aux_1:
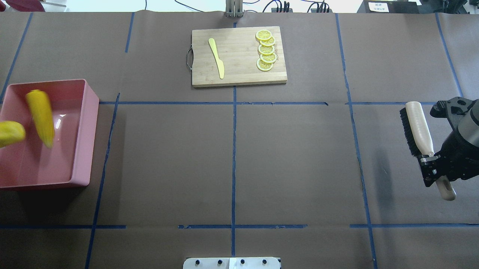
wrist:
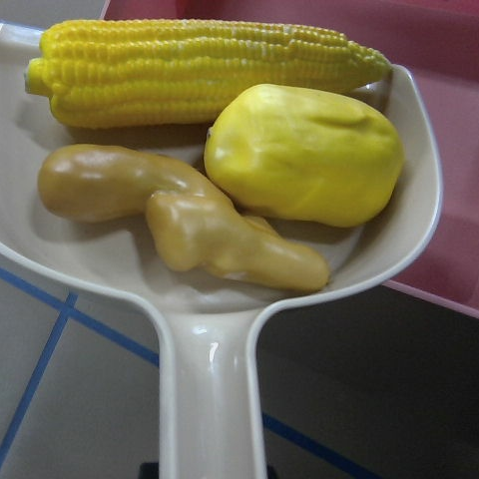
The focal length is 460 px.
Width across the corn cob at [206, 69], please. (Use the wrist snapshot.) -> 4.6 cm.
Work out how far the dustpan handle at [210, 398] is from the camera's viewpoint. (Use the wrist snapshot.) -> 15.0 cm.
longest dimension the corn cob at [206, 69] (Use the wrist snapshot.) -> 17.7 cm.
